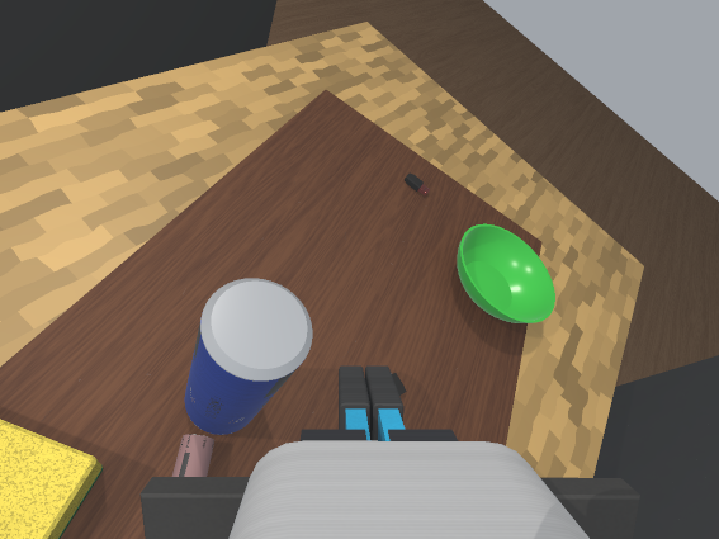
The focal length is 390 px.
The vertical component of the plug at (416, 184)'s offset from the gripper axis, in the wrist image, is 11.2 cm up.
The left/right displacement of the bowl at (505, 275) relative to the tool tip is 19.7 cm right.
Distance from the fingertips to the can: 6.0 cm.
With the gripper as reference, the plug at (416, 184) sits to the right.
